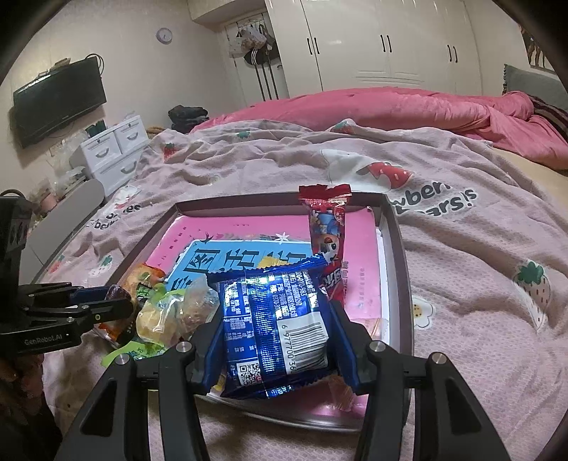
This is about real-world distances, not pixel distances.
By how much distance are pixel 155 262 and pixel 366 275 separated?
251mm

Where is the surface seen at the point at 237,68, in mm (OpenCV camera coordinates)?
(-654, -2686, 2378)

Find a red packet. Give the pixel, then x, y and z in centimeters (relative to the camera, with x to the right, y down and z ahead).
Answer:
[327,245], at (3.1, -0.2, 14.3)

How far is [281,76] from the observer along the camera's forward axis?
236.1 cm

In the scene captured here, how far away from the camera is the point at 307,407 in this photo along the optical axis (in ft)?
0.361

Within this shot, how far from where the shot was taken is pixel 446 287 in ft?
0.485

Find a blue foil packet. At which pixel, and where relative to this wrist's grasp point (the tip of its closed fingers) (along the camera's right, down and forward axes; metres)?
[273,318], offset (-0.005, -0.004, -0.032)

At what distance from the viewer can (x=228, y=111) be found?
2623 mm

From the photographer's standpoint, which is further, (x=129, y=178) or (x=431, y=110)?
(x=129, y=178)

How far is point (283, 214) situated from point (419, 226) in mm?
164

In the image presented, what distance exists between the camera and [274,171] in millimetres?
366

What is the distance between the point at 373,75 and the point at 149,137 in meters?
2.257

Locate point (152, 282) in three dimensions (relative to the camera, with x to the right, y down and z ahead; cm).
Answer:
(-13.7, 3.7, 20.1)

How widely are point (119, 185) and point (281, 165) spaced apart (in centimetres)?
131.7

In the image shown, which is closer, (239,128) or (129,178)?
(239,128)

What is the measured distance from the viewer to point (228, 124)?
22.27 inches

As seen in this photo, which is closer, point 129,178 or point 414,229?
point 414,229

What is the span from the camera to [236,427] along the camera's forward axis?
108 millimetres

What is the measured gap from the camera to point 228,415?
115mm
